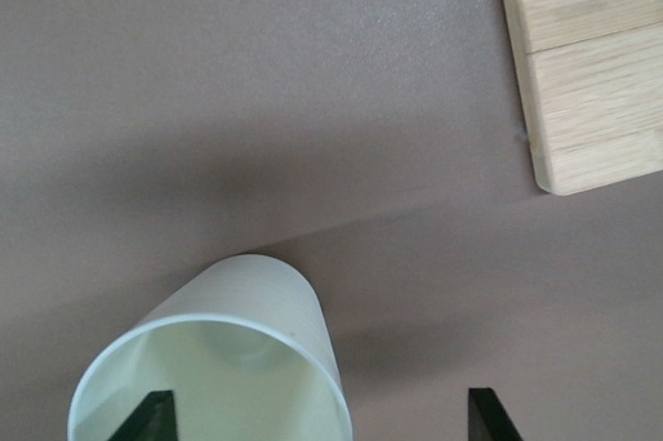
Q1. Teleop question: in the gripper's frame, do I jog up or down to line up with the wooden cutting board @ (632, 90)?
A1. up

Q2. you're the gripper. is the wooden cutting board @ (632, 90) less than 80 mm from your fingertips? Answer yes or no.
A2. No

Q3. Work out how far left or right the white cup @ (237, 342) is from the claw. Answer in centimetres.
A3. left by 3.8

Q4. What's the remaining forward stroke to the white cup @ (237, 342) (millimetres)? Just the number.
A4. 49

